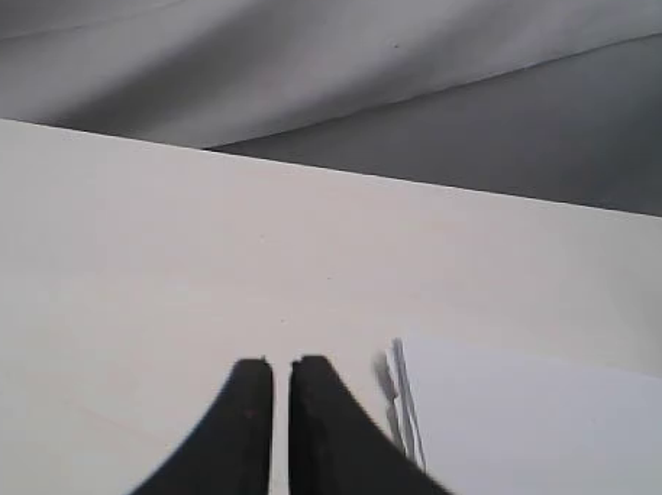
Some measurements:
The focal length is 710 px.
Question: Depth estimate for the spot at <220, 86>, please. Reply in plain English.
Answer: From where the picture was taken, the spot at <220, 86> is about 94.5cm away.

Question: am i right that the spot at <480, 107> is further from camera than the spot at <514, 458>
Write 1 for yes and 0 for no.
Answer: 1

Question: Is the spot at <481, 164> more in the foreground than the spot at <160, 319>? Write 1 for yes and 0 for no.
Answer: 0

